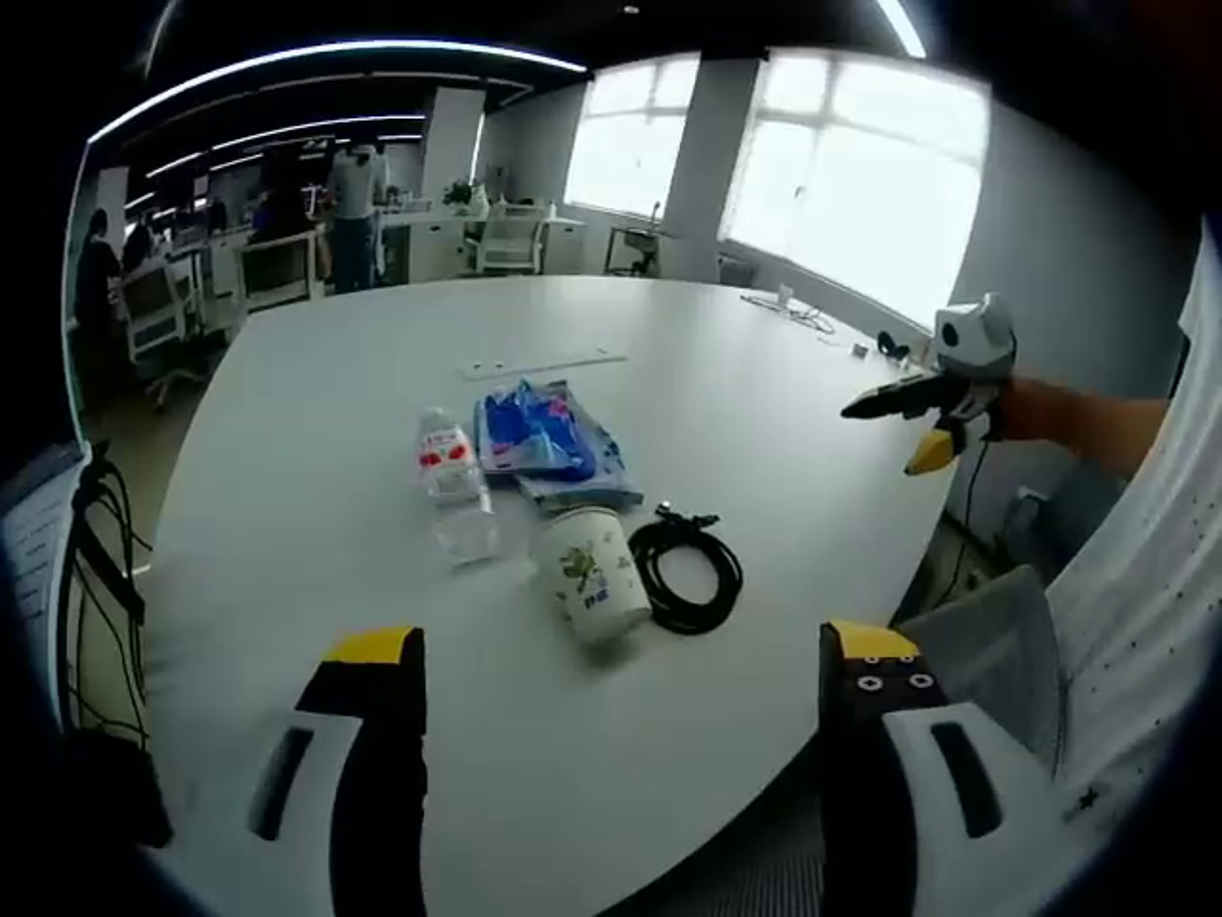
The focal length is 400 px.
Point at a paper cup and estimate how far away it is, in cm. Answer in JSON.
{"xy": [583, 558], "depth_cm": 26.3}
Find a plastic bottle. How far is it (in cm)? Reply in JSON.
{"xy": [451, 478], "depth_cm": 30.4}
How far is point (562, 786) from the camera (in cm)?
17.9
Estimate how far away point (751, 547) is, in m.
0.381
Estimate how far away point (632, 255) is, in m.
3.165
